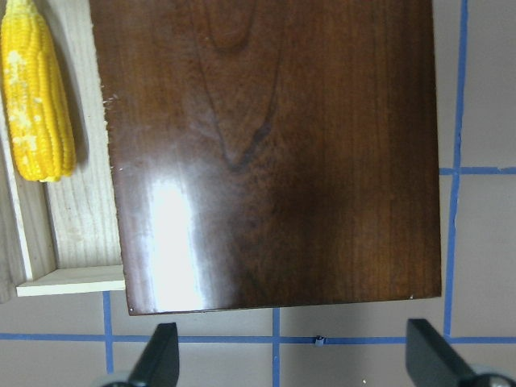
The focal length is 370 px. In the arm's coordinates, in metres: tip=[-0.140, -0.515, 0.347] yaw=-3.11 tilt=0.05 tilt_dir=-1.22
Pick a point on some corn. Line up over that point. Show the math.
Corn: pixel (40, 126)
Spot straight below the gripper: (279, 253)
Offset right in the image ≈ -0.214 m
Offset up in the image ≈ 0.111 m
Image right, in the arm's axes = (cos(yaw), sin(yaw)) = (cos(-3.11), sin(-3.11)) = (-1.000, -0.032)
Image up, in the arm's axes = (-sin(yaw), cos(yaw)) = (0.032, -1.000)
Move = offset right · image right + offset up · image up = -0.214 · (-1.000, -0.032) + 0.111 · (0.032, -1.000) = (0.218, -0.104) m
Target = tip + move = (-0.140, -0.515) + (0.218, -0.104) = (0.078, -0.619) m
Distance to move = √(0.218² + (-0.104)²) = 0.242 m
Already lined up (within 0.02 m)? 0.242 ≥ 0.02, so no
